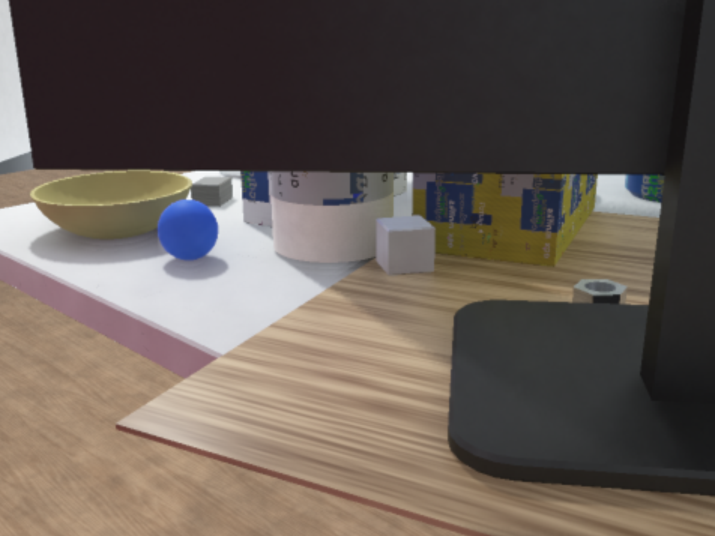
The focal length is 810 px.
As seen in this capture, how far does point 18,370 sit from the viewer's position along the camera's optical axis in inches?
84.27

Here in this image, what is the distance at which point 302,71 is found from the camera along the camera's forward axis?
343 mm

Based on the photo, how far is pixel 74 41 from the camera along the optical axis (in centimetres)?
35.2

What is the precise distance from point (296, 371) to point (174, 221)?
0.20 m

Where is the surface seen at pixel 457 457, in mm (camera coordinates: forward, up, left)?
(314, -73, -39)

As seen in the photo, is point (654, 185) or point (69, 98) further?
point (654, 185)

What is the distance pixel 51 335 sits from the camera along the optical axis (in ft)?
7.76

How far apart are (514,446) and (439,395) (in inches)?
2.58

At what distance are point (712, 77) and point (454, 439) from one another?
16.2 centimetres

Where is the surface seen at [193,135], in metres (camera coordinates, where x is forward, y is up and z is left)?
(0.358, 0.059, 0.073)

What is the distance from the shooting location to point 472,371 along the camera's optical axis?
368mm

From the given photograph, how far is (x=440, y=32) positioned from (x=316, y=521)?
51.68 inches

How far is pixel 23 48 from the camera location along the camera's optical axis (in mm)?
355

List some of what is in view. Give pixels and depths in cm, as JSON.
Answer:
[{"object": "bowl", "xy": [110, 191], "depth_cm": 69.4}, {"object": "cube", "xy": [404, 245], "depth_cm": 52.1}, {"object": "block", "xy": [212, 191], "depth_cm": 71.7}, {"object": "ball", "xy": [188, 230], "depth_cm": 54.8}]

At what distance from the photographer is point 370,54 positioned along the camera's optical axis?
33.8 centimetres

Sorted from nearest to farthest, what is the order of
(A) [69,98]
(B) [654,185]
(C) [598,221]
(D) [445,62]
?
(D) [445,62] → (A) [69,98] → (C) [598,221] → (B) [654,185]

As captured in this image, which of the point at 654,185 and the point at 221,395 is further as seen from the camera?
the point at 654,185

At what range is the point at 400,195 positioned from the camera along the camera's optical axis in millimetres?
751
